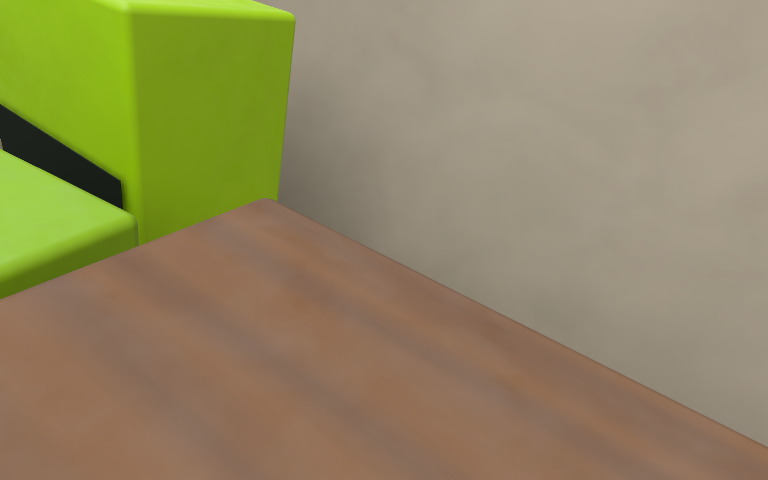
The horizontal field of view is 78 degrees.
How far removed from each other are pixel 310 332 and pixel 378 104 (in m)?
1.05

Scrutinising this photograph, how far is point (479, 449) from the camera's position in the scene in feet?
0.65

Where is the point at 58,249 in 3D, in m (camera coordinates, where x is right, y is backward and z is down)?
(-0.262, -0.381, 0.008)

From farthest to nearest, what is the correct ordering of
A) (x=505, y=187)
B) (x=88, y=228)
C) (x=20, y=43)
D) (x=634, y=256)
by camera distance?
(x=505, y=187)
(x=634, y=256)
(x=20, y=43)
(x=88, y=228)

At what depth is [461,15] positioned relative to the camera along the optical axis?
1.03m

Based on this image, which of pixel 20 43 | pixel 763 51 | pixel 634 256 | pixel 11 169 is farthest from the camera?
pixel 634 256

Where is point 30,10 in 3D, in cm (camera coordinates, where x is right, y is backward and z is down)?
(-46.3, -62.2, -30.1)

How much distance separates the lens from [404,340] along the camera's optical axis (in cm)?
24.5

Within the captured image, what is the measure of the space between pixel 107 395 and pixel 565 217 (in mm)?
1031

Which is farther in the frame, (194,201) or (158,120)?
(194,201)

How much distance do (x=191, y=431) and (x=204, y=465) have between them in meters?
0.01

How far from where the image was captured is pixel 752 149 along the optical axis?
2.812 ft

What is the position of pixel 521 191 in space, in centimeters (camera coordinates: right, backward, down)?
(31.9, -110.0, -11.2)

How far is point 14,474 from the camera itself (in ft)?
0.50

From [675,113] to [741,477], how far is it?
33.90 inches

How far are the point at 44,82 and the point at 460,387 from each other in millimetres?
734

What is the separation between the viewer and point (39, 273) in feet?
1.22

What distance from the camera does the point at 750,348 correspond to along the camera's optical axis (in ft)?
3.18

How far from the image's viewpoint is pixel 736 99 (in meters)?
0.84

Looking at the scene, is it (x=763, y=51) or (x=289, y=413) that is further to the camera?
(x=763, y=51)

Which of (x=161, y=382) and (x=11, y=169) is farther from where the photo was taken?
(x=11, y=169)

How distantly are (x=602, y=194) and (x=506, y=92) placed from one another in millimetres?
302

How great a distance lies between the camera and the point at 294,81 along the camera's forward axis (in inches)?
51.98
